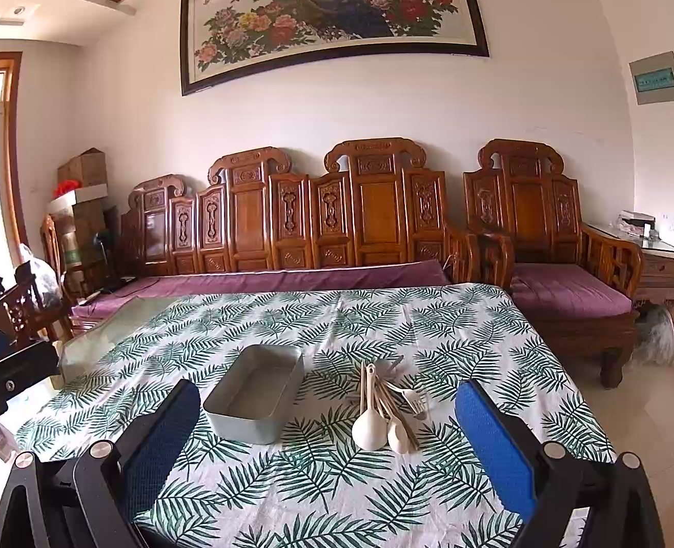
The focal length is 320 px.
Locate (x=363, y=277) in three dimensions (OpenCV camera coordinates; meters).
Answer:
(0.117, 0.016, 1.418)

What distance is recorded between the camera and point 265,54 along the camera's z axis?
1466 millimetres

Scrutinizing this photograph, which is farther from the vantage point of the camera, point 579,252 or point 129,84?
point 129,84

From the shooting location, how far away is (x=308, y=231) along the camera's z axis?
164.7 cm

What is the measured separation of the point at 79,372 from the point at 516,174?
77.84 inches

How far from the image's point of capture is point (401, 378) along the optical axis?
0.548m

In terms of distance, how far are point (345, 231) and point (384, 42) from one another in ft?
3.583

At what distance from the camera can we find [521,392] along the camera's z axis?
1.504 ft

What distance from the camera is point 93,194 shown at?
167.3 cm

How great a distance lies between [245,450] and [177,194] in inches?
70.71

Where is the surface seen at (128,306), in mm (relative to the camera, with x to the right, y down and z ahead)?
(-805, 114, 1025)

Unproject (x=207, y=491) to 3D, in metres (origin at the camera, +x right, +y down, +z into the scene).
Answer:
(-0.175, 0.291, 0.325)

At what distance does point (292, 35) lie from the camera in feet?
4.626

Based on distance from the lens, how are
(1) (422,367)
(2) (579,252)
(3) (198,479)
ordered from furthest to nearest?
1. (2) (579,252)
2. (1) (422,367)
3. (3) (198,479)

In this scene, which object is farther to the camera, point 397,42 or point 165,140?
point 165,140

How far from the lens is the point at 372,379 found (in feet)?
1.720

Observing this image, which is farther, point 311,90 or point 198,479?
point 311,90

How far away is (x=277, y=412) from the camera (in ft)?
1.410

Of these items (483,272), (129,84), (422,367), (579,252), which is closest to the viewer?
(422,367)

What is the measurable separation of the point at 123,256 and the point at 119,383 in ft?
5.632

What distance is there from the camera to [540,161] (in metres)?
1.373

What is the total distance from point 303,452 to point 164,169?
2.002m

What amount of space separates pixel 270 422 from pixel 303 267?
1.289m
